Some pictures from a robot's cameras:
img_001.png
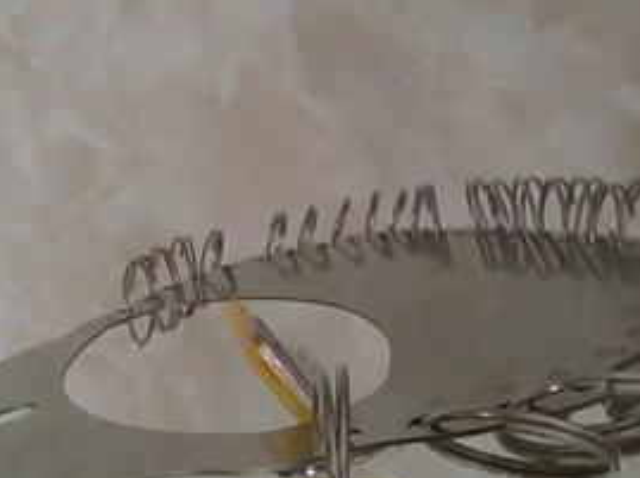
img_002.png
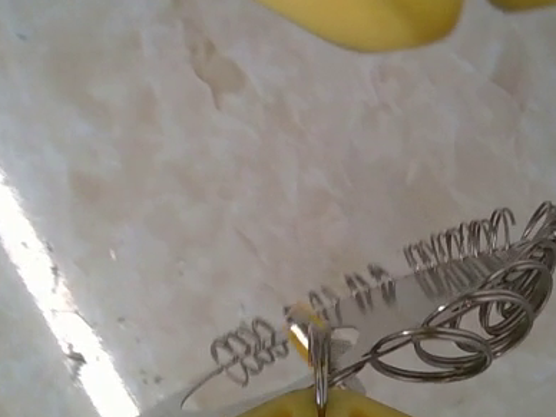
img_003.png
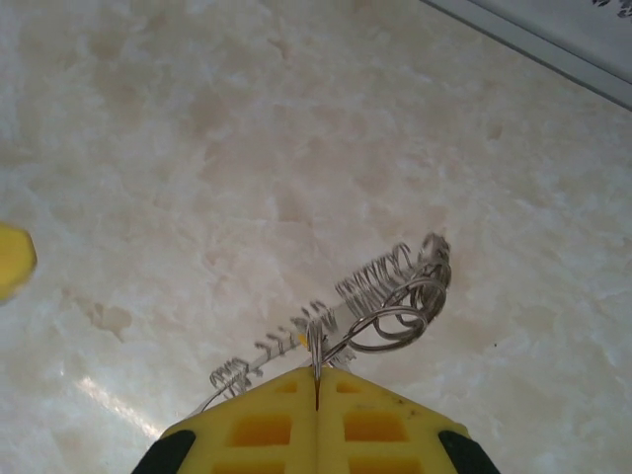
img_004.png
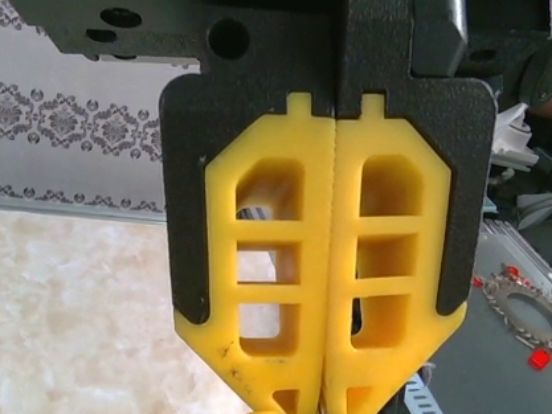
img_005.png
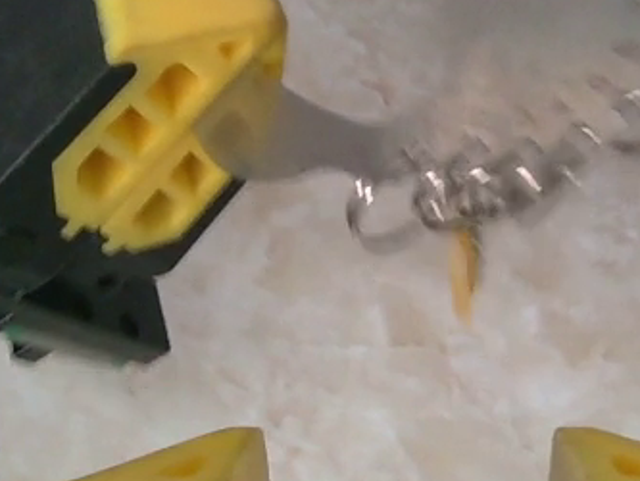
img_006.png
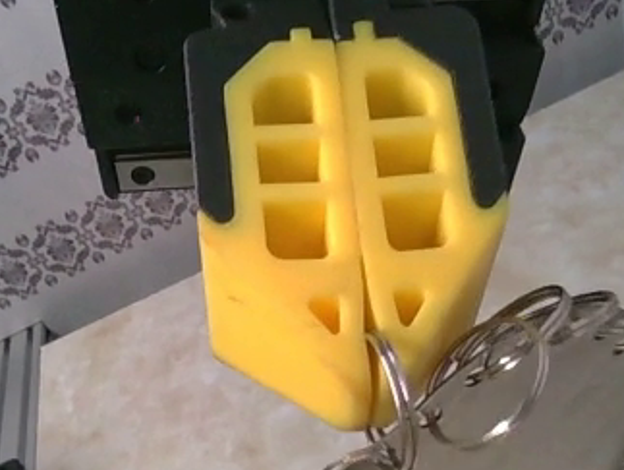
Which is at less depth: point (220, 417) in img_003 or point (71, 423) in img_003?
Should be point (220, 417) in img_003.

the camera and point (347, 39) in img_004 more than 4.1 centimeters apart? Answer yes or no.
Yes.

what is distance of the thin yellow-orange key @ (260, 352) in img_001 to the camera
Roughly 37.9 centimeters.

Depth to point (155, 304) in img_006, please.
About 78.1 centimeters from the camera.

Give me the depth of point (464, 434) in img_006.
About 12.4 centimeters from the camera.

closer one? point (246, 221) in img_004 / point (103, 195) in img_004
Should be point (246, 221) in img_004.

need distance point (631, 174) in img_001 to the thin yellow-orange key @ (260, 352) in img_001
17.1 centimeters or so.

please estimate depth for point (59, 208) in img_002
Depth: 37.9 centimeters.

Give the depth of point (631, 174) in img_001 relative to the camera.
I'd say 39.0 centimeters.

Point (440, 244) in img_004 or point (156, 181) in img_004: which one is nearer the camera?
Point (440, 244) in img_004 is in front.

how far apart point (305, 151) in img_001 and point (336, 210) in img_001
About 2.7 centimeters, straight-line.

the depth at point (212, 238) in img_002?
It's about 38.0 centimeters away.

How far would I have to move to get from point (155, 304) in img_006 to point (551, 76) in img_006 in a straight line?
approx 48.8 centimeters

